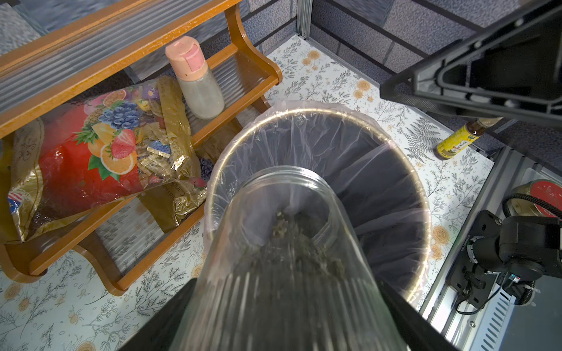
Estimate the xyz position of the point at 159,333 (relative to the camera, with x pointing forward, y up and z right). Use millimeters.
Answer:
(63, -47, -40)

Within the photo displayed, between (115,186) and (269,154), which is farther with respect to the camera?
(115,186)

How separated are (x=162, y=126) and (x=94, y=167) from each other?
0.101 meters

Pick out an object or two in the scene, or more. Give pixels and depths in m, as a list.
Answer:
- red-gold fruit-printed snack bag (76,158): 0.267 m

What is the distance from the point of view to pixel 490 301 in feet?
1.280

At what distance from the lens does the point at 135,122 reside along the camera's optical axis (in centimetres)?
29.9

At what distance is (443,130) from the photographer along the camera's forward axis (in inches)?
22.01

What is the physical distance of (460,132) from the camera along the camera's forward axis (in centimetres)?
45.1

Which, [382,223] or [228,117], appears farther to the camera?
[228,117]

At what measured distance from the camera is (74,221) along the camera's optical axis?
0.288 metres

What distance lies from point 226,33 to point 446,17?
54.5cm

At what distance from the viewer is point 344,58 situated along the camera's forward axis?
2.354 ft

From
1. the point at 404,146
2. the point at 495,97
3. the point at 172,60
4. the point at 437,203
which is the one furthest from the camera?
the point at 404,146

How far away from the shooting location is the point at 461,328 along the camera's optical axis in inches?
14.92

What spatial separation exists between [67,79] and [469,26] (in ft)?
2.381

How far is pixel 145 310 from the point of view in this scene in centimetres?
38.4

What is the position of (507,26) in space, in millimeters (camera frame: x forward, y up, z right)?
(101, 71, 114)

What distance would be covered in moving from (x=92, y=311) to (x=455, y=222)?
0.788 metres
